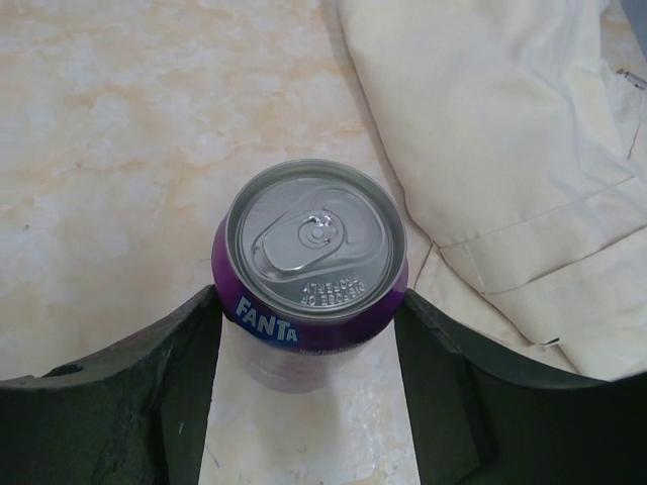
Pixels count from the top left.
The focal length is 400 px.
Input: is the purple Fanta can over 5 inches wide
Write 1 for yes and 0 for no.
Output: 0
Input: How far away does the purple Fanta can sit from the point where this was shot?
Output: 4.7 inches.
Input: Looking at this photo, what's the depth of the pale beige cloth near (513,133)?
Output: 9.2 inches.
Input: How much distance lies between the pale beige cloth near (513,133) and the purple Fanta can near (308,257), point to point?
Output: 7.0 inches.
